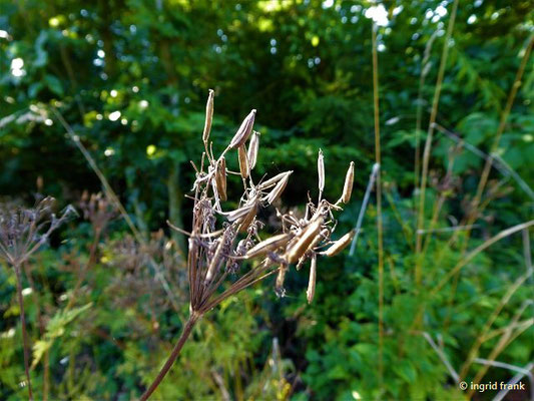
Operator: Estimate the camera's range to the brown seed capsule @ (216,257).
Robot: 9.0 cm
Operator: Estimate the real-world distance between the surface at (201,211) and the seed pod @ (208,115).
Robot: 1.7 cm
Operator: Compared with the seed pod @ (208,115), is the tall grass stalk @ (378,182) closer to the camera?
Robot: No
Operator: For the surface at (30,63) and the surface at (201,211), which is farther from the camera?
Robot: The surface at (30,63)
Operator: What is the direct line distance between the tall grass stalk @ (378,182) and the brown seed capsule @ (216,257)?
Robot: 16.8 cm
